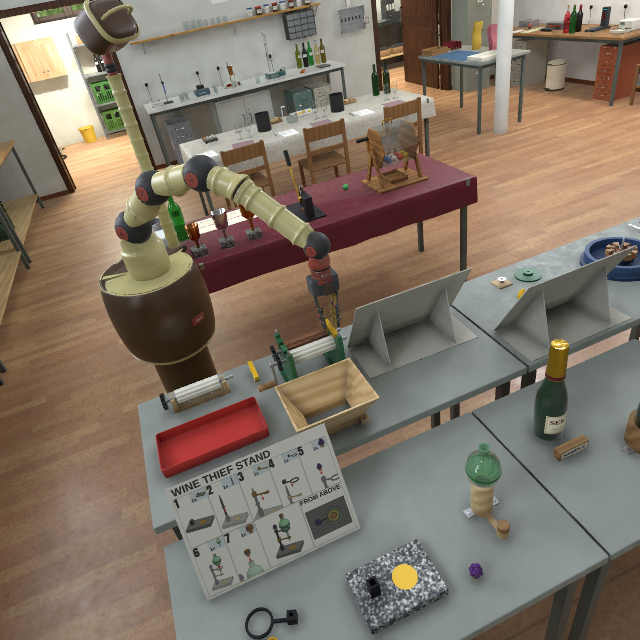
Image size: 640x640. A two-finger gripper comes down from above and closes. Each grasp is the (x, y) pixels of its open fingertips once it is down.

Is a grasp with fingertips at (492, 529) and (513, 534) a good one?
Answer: Yes

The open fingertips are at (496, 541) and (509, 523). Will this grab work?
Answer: Yes

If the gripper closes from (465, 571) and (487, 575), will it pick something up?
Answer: Yes

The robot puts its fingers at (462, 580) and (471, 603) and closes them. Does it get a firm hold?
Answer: No

